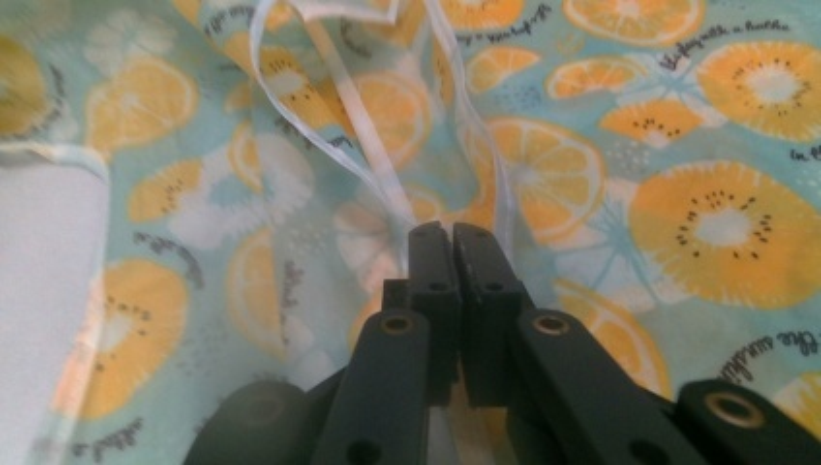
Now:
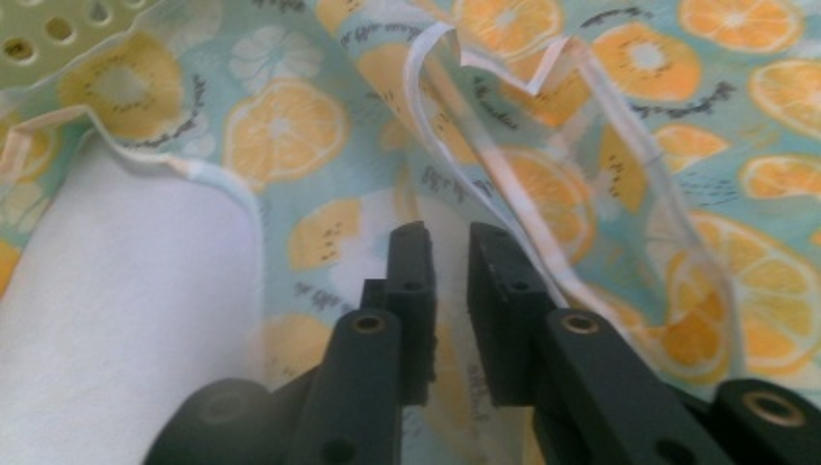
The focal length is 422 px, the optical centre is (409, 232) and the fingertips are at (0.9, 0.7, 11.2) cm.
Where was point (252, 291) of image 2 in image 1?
[98, 246]
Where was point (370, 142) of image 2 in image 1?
[215, 108]
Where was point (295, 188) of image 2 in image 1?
[139, 153]
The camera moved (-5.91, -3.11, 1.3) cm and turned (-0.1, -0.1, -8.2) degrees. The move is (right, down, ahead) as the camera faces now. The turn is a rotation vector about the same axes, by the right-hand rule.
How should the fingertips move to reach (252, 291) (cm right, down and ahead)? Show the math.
In image 1: (98, 246)
Lens distortion: small
Without the rotation = (98, 246) rotated by (0.1, 0.1, 8.2) degrees = (100, 201)
Shift in x = 100 - 252 = -152 px
Pixels from centre = 100 - 409 = -309 px
Depth = (focal length * move right - pixels from centre * move ahead) / shift = (422 * (-5.91) - (-309) * 1.3) / (-152) = (-2494.02 - (-401.7)) / (-152) = -2092.32 / (-152) = 13.8 cm
Right of the camera = (x - centre x) * depth / focal length = (252 - 409) * 13.8 / 422 = -5.1 cm
Down from the camera = (y - centre y) * depth / focal length = (291 - 232) * 13.8 / 422 = 1.9 cm
Offset = (right, down, depth) - fingertips = (-5.1, 1.9, 13.8) - (0.9, 0.7, 11.2) = (-6.0, 1.2, 2.6) cm
Is that point where the fingertips would close? no
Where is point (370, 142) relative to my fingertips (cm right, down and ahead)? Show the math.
In image 1: (215, 108)
Lens distortion: small
Without the rotation = (215, 108) rotated by (0.1, 0.1, 8.2) degrees = (235, 81)
Shift in x = 235 - 370 = -135 px
Pixels from centre = 235 - 409 = -174 px
Depth = (focal length * move right - pixels from centre * move ahead) / shift = (422 * (-5.91) - (-174) * 1.3) / (-135) = (-2494.02 - (-226.2)) / (-135) = -2267.82 / (-135) = 16.8 cm
Right of the camera = (x - centre x) * depth / focal length = (370 - 409) * 16.8 / 422 = -1.6 cm
Down from the camera = (y - centre y) * depth / focal length = (142 - 232) * 16.8 / 422 = -3.6 cm
Offset = (right, down, depth) - fingertips = (-1.6, -3.6, 16.8) - (0.9, 0.7, 11.2) = (-2.5, -4.3, 5.6) cm
Is that point where the fingertips would close? no
